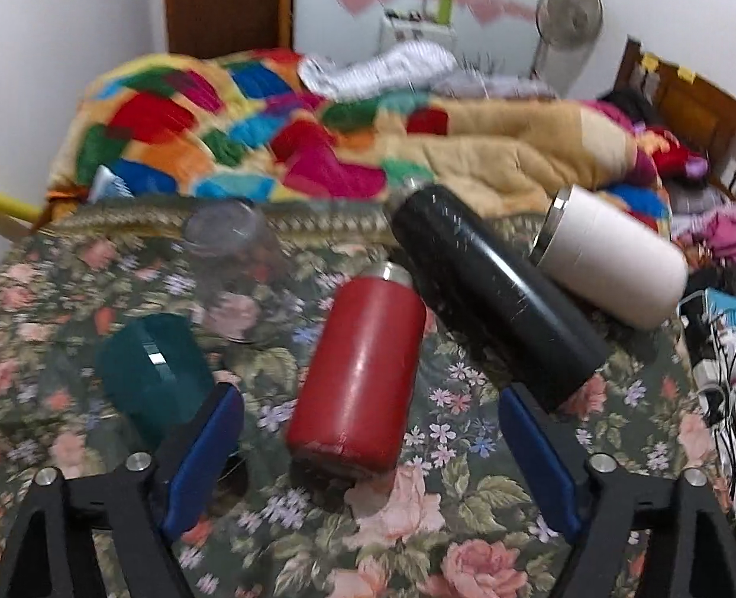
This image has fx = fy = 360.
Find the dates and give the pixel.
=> Not in view
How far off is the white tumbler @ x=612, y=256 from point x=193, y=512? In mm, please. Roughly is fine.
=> Around 295 mm
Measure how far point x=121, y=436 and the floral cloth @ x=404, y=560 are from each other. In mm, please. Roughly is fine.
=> Around 194 mm
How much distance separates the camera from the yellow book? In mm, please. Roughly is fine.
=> Not visible
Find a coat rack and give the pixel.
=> Not in frame
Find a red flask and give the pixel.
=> x=361, y=371
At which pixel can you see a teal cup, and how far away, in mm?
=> x=151, y=371, 159 mm
